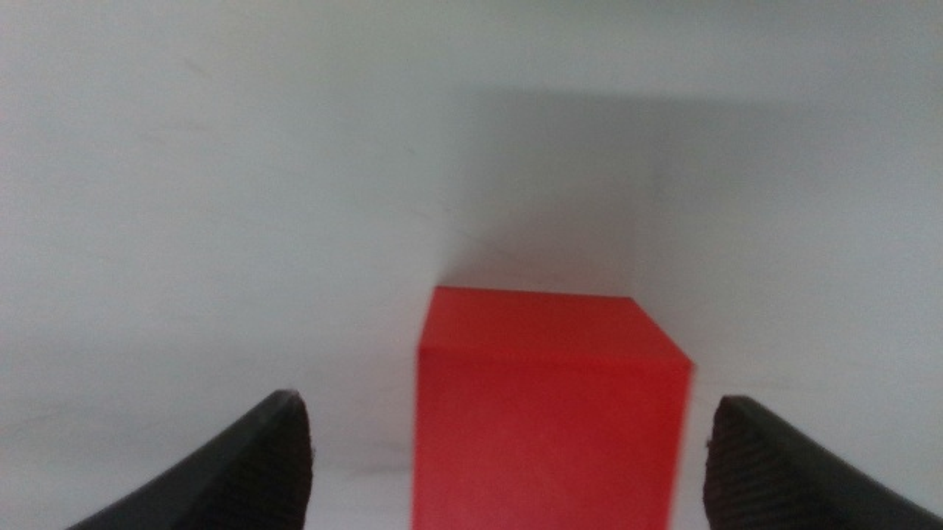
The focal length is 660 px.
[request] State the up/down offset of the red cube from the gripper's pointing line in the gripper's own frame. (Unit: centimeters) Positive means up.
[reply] 1
